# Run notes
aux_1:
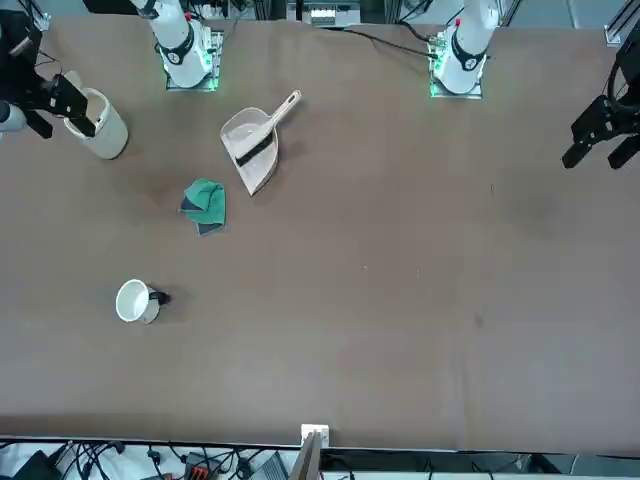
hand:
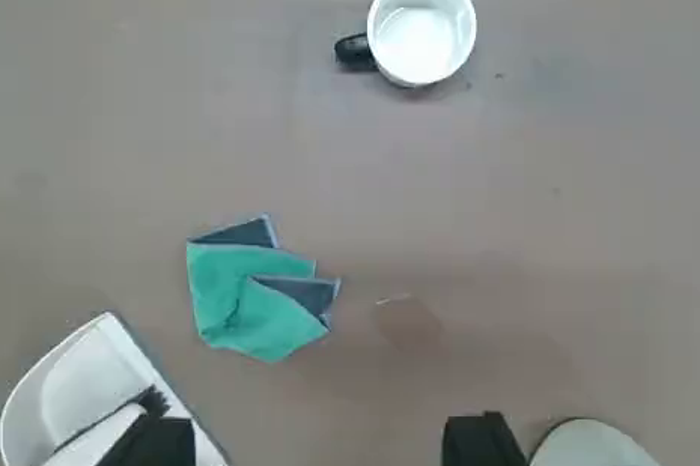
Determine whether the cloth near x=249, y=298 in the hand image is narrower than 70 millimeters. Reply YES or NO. NO
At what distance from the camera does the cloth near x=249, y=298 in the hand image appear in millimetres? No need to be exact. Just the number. 620
